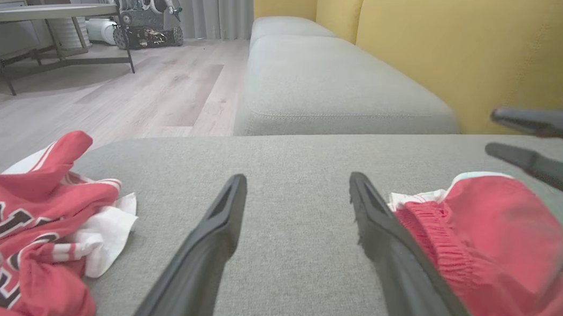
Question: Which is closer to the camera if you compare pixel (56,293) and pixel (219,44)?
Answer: pixel (56,293)

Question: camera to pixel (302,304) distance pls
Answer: roughly 186 millimetres

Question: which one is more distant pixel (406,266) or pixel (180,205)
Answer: pixel (180,205)

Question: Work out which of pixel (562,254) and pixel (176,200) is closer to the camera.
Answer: pixel (562,254)

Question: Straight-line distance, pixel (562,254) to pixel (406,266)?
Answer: roughly 179 millimetres

